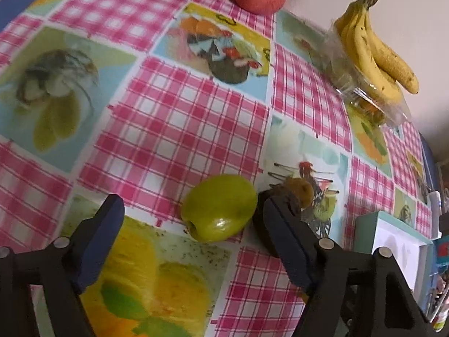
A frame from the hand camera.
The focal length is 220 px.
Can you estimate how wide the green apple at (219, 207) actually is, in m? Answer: ~0.048 m
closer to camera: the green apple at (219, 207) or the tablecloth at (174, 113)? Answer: the green apple
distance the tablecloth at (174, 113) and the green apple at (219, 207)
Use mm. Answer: ~85 mm
